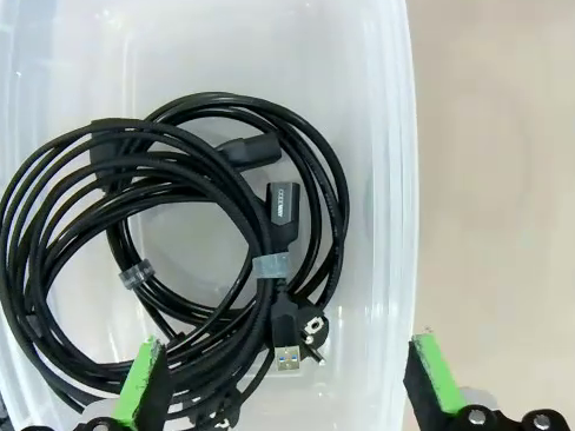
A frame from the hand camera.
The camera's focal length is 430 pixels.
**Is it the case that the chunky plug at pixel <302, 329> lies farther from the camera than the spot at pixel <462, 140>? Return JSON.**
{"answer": false}

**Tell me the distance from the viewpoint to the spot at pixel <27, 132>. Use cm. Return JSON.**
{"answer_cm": 21.6}

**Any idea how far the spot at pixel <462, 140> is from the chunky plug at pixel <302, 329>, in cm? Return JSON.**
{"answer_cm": 15.6}

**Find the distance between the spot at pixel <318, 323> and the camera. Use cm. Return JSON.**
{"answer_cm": 23.3}

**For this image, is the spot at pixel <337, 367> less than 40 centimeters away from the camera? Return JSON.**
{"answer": true}

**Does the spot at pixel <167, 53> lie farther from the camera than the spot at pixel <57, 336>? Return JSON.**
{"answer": true}

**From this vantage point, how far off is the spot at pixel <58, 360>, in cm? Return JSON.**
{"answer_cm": 20.6}

